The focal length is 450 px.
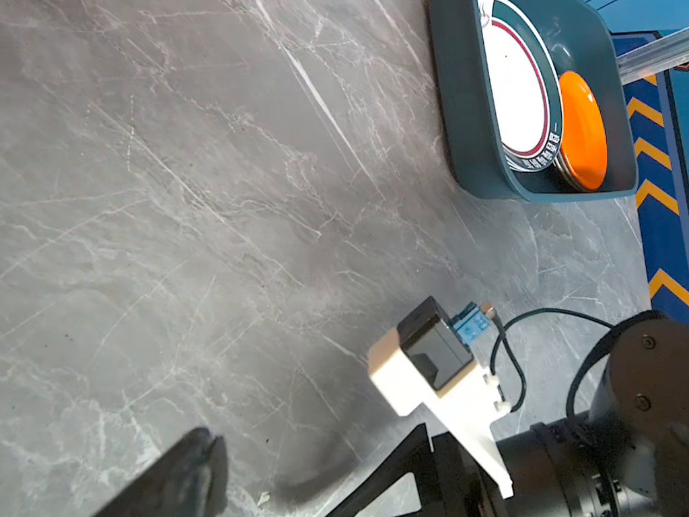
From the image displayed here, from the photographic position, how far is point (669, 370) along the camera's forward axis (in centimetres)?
18.0

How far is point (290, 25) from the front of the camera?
1.104 ft

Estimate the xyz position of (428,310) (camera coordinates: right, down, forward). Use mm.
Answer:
(44, 24, 227)

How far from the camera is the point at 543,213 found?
1.740ft

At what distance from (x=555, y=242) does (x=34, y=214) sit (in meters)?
0.50

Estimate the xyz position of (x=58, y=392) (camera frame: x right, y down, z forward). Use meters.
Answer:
(-0.125, 0.054, 0.250)

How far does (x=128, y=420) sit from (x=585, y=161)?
0.55 meters

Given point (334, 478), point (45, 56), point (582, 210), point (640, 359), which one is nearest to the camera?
point (640, 359)

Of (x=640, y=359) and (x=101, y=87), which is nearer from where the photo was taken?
(x=640, y=359)

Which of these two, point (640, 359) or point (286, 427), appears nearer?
point (640, 359)

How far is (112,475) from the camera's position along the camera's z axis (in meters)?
0.26

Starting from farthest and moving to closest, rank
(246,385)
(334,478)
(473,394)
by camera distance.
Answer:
1. (334,478)
2. (246,385)
3. (473,394)

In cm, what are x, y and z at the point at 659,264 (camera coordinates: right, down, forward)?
(60.0, 1.5, 76.7)

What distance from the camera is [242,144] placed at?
31.0 cm

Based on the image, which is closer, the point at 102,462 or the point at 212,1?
the point at 102,462

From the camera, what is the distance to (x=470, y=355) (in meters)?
0.22

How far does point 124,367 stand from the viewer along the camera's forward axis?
265mm

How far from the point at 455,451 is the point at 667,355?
0.12 metres

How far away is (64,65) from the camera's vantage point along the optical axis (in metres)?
0.26

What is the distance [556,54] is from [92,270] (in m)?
0.60

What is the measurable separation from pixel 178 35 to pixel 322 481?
0.915 ft

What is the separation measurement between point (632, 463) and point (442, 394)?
87mm

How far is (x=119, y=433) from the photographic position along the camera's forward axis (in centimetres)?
26.2
